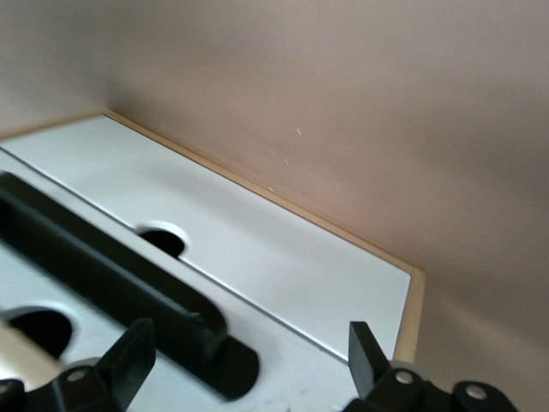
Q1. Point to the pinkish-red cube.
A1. I can't find the pinkish-red cube in this picture.

